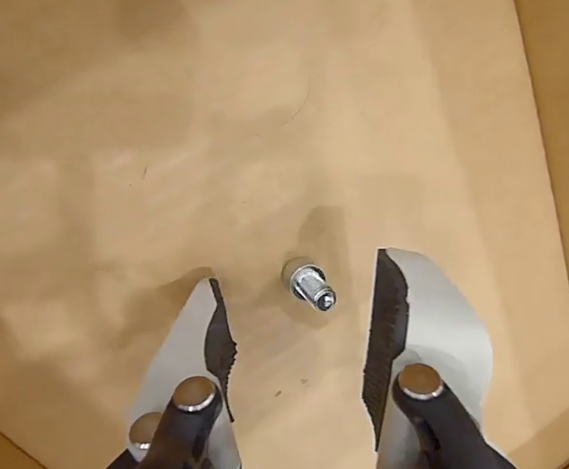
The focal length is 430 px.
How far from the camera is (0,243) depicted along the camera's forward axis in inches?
4.59

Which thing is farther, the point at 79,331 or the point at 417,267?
the point at 79,331

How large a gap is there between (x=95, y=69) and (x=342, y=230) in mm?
78

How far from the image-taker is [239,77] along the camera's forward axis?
0.121 metres

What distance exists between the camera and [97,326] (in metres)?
0.127

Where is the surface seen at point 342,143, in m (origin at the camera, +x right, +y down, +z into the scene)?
(0.016, -0.027, 0.133)

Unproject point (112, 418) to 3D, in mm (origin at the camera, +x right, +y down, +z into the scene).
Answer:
(-55, 57, 135)

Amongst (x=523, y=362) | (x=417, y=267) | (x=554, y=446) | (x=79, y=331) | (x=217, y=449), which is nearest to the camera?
(x=217, y=449)

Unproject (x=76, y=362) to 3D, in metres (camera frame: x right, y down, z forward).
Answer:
(-0.061, 0.037, 0.128)

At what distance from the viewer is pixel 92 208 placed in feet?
0.394

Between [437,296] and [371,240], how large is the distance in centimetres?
4.9

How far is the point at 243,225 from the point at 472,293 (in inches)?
3.74

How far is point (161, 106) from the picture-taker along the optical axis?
118 millimetres

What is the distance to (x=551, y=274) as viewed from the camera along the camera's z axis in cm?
17.2

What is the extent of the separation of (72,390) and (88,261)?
1.57 inches

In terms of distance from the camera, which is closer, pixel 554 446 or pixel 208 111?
pixel 208 111

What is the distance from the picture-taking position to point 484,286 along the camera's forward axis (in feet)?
0.538

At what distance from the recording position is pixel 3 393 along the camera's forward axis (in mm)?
124

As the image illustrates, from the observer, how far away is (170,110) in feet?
0.391

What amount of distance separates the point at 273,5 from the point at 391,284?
7.8 cm

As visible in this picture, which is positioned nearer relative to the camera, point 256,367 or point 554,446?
point 256,367

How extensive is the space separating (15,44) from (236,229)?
66 millimetres

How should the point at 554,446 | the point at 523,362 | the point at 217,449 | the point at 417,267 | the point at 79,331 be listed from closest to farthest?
1. the point at 217,449
2. the point at 417,267
3. the point at 79,331
4. the point at 523,362
5. the point at 554,446
